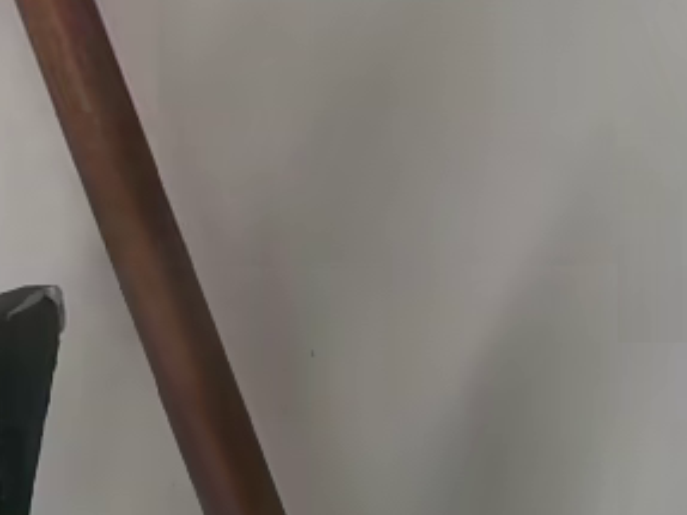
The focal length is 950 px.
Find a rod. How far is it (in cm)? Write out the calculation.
Position in the image: (144, 274)
Edges: (139, 335), (209, 309)
Size in pixels = √((209 − 139)² + (335 − 309)²) = 75 px
Actual size ≈ 1.0 cm
Depth = focal length × actual size ÷ size in pixels = 950 × 1.0 ÷ 75 = 12.7 cm
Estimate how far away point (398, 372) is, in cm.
16.7
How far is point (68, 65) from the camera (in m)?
0.136
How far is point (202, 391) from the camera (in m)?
0.130
